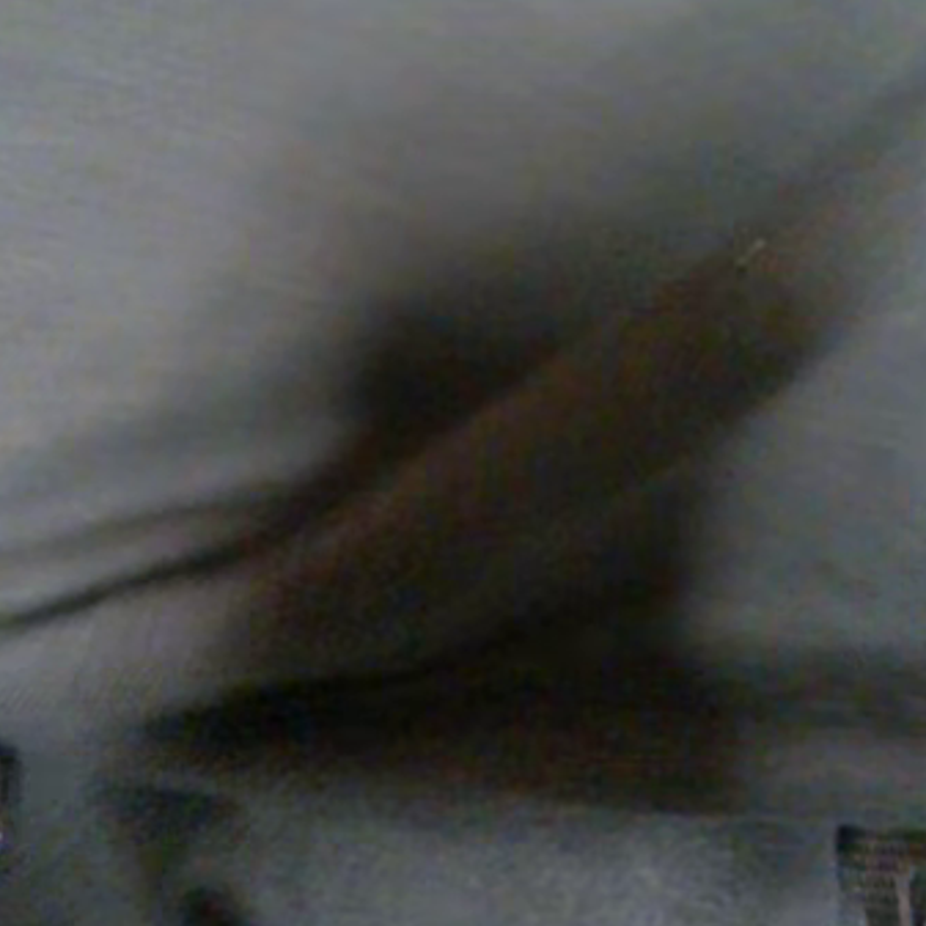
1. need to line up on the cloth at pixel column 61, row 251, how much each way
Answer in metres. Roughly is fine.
0.04 to the left / 0.05 up
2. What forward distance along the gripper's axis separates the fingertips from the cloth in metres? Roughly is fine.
0.03
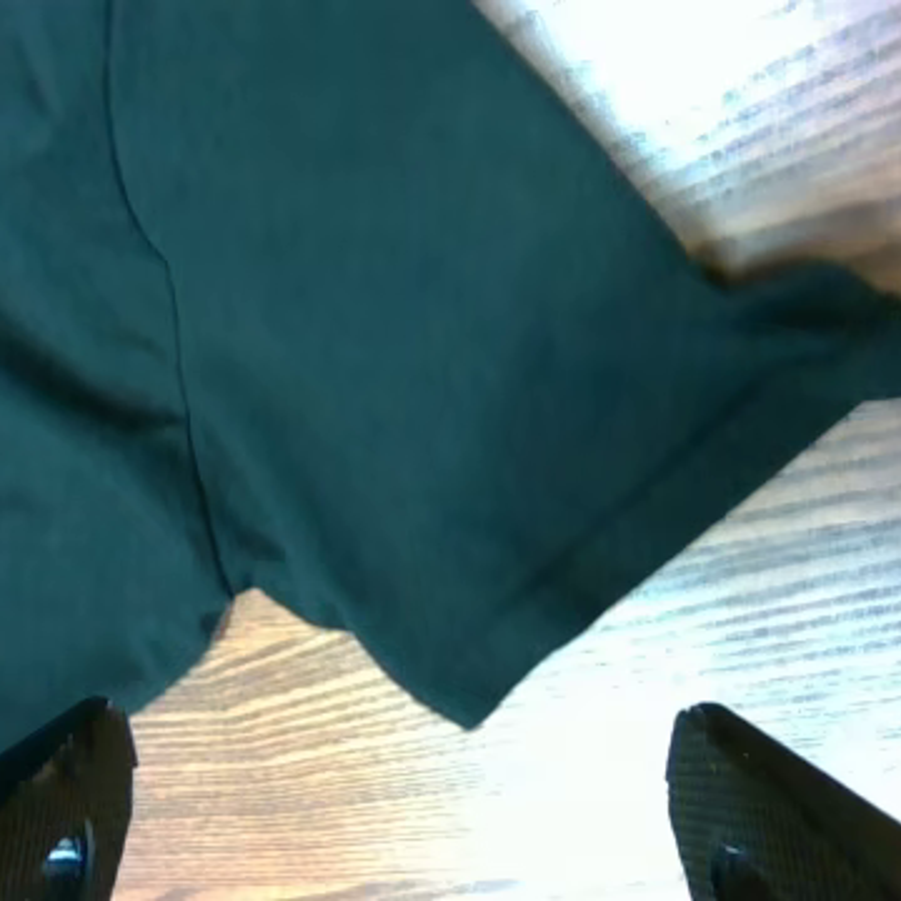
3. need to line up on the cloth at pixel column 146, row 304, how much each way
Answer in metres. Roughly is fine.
0.07 to the left / 0.02 up
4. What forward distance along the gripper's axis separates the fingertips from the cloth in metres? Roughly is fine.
0.13
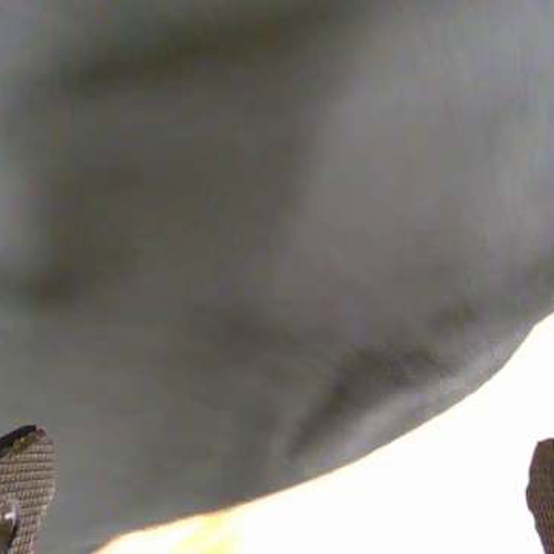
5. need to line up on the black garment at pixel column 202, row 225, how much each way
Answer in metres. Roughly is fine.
0.03 to the left / 0.01 up
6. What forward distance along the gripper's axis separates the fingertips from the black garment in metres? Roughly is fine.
0.10
